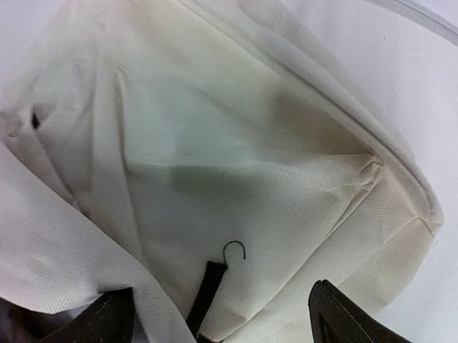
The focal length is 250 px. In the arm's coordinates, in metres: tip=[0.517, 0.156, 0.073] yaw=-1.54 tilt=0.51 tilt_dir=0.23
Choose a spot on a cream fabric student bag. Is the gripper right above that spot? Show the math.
Cream fabric student bag: at (202, 125)
Going straight down, the gripper lands at: (236, 259)
Offset right in the image: about -0.020 m
Offset up in the image: about 0.082 m
Image right, in the arm's axes = (cos(yaw), sin(yaw)) = (cos(-1.54), sin(-1.54)) = (0.031, -1.000)
Image up, in the arm's axes = (-sin(yaw), cos(yaw)) = (1.000, 0.031)
Move = offset right * image right + offset up * image up = -0.020 * (0.031, -1.000) + 0.082 * (1.000, 0.031) = (0.081, 0.023) m
New position = tip + move = (0.517, 0.156) + (0.081, 0.023) = (0.598, 0.179) m
Distance to move = sqrt(0.081^2 + 0.023^2) = 0.084 m
Lined up (within 0.02 m)? 0.084 >= 0.02, so no
